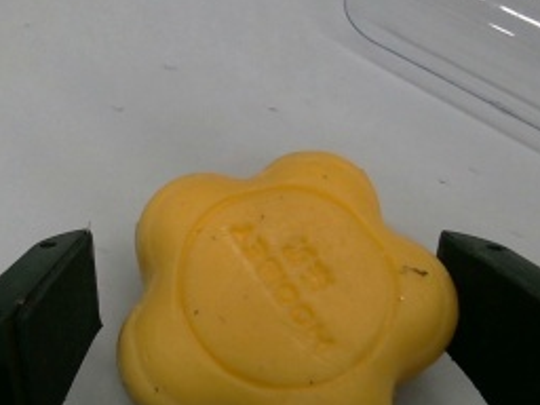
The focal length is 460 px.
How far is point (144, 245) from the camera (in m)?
0.091
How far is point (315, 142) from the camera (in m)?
0.134
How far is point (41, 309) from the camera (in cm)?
7.0
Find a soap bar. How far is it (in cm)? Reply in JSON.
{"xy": [294, 313], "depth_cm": 7.8}
